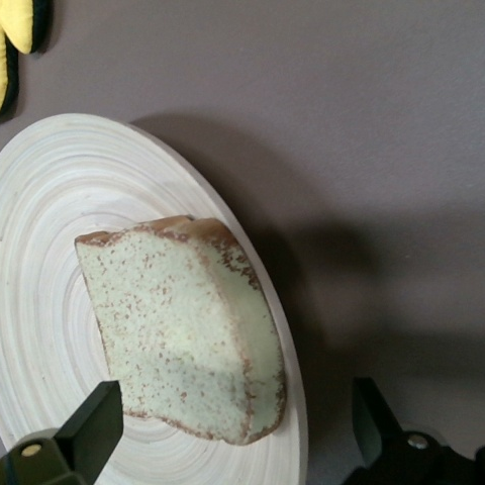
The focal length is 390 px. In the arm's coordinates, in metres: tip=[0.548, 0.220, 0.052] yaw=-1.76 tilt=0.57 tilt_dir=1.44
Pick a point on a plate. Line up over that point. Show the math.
Plate: pixel (28, 303)
Where the gripper would land: (237, 385)
Gap right in the picture ≈ -0.211 m
Gap up in the picture ≈ -0.003 m
Picture right, in the arm's axes = (cos(yaw), sin(yaw)) = (cos(-1.76), sin(-1.76)) = (-0.188, -0.982)
Picture up, in the arm's axes = (-sin(yaw), cos(yaw)) = (0.982, -0.188)
Move = gap right * picture right + gap up * picture up = -0.211 * (-0.188, -0.982) + (-0.003) * (0.982, -0.188) = (0.037, 0.208) m
Target = tip + move = (0.548, 0.220) + (0.037, 0.208) = (0.585, 0.428) m
Length of the move = sqrt(0.037^2 + 0.208^2) = 0.211 m
Lined up to begin with (within 0.02 m)? 0.211 >= 0.02, so no
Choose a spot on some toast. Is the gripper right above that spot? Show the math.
Toast: pixel (180, 329)
Where the gripper would land: (237, 385)
Gap right in the picture ≈ -0.035 m
Gap up in the picture ≈ 0.017 m
Picture right, in the arm's axes = (cos(yaw), sin(yaw)) = (cos(-1.76), sin(-1.76)) = (-0.188, -0.982)
Picture up, in the arm's axes = (-sin(yaw), cos(yaw)) = (0.982, -0.188)
Move = gap right * picture right + gap up * picture up = -0.035 * (-0.188, -0.982) + 0.017 * (0.982, -0.188) = (0.023, 0.031) m
Target = tip + move = (0.548, 0.220) + (0.023, 0.031) = (0.571, 0.251) m
Length of the move = sqrt(0.023^2 + 0.031^2) = 0.039 m
Lined up (within 0.02 m)? 0.039 >= 0.02, so no
